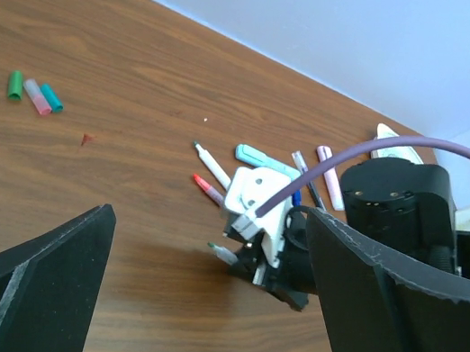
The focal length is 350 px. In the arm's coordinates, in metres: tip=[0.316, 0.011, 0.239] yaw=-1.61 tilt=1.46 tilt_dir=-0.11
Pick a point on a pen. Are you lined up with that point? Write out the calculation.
Pen: at (205, 157)
Spot straight below the gripper: (81, 308)
Error right in the image ~ 0.114 m
Error up in the image ~ 0.197 m
Image right, in the arm's axes = (cos(yaw), sin(yaw)) = (cos(-1.61), sin(-1.61)) = (-0.039, -0.999)
Image up, in the arm's axes = (-sin(yaw), cos(yaw)) = (0.999, -0.039)
Move = error right * image right + error up * image up = 0.114 * (-0.039, -0.999) + 0.197 * (0.999, -0.039) = (0.192, -0.122) m
Goal = tip + move = (0.316, 0.011) + (0.192, -0.122) = (0.508, -0.111) m
Distance to move = sqrt(0.192**2 + (-0.122)**2) = 0.227 m
Lined up (within 0.02 m)? 0.227 >= 0.02, so no
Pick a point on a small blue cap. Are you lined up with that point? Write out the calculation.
Small blue cap: at (49, 94)
Spot straight below the gripper: (81, 308)
Error right in the image ~ -0.083 m
Error up in the image ~ 0.206 m
Image right, in the arm's axes = (cos(yaw), sin(yaw)) = (cos(-1.61), sin(-1.61)) = (-0.039, -0.999)
Image up, in the arm's axes = (-sin(yaw), cos(yaw)) = (0.999, -0.039)
Move = error right * image right + error up * image up = -0.083 * (-0.039, -0.999) + 0.206 * (0.999, -0.039) = (0.209, 0.075) m
Goal = tip + move = (0.316, 0.011) + (0.209, 0.075) = (0.525, 0.086) m
Distance to move = sqrt(0.209**2 + 0.075**2) = 0.222 m
Lined up (within 0.02 m)? 0.222 >= 0.02, so no
